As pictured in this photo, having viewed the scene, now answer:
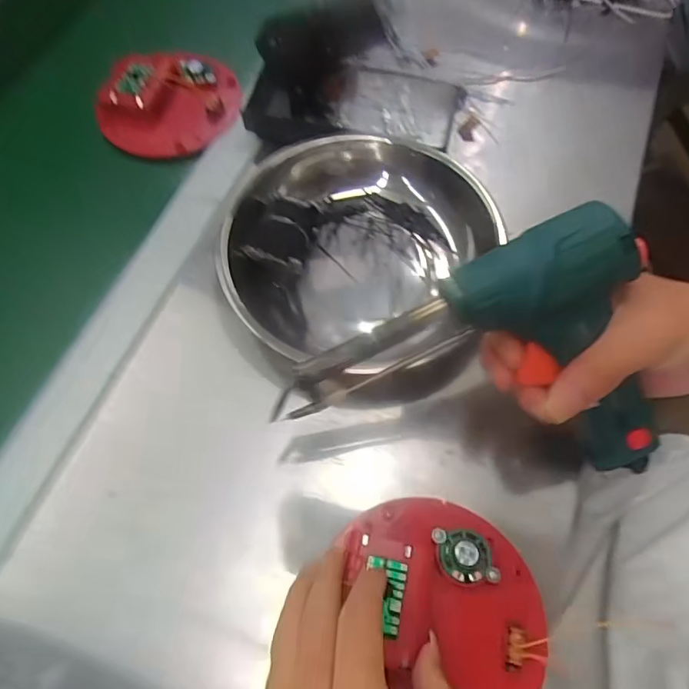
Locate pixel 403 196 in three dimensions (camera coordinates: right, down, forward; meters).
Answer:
(0.045, -0.113, 0.397)

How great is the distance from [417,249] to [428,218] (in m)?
0.030

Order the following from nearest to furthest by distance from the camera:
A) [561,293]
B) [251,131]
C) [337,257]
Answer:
[561,293] → [337,257] → [251,131]

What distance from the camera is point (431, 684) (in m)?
0.239

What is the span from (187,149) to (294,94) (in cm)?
10.0

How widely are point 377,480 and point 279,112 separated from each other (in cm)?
30.1

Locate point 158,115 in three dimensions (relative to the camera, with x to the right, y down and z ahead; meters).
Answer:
(-0.154, -0.189, 0.429)

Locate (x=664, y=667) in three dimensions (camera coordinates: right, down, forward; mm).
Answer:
(192, 194, 312)

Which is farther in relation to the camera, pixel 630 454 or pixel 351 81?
pixel 351 81

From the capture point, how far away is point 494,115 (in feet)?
1.485

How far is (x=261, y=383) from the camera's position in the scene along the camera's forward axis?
0.395m

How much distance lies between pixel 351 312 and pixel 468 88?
0.241m

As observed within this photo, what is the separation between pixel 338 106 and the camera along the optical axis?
0.431 meters

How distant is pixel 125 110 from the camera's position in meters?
0.429

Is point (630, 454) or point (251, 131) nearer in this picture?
point (630, 454)

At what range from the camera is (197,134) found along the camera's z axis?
0.431 m

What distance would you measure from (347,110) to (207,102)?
0.118m

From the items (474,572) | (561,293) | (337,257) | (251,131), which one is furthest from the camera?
(251,131)

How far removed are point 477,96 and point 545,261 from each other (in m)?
0.275

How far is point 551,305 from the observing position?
24.6cm

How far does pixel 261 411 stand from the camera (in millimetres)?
394

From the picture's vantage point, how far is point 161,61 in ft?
1.480

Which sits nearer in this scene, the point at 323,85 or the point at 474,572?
the point at 474,572
